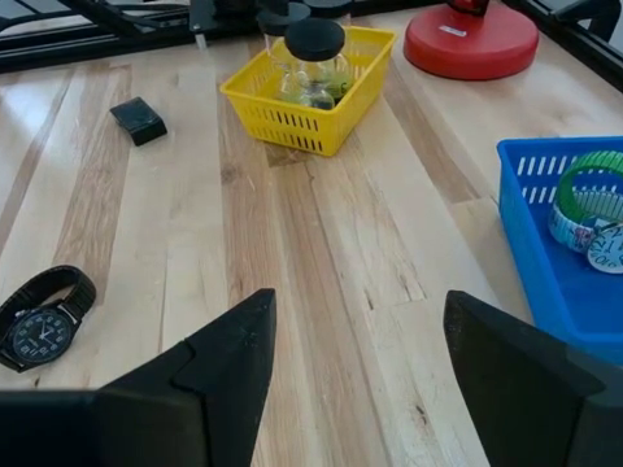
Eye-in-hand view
Behind the point at x=521, y=348, at a greater camera distance, sits the point at x=184, y=43, by 49.7 cm.
Measured from the camera, the point at x=297, y=449 is 22.2 cm away.
From where the picture was taken, the point at x=52, y=60 is about 55.7 cm away.
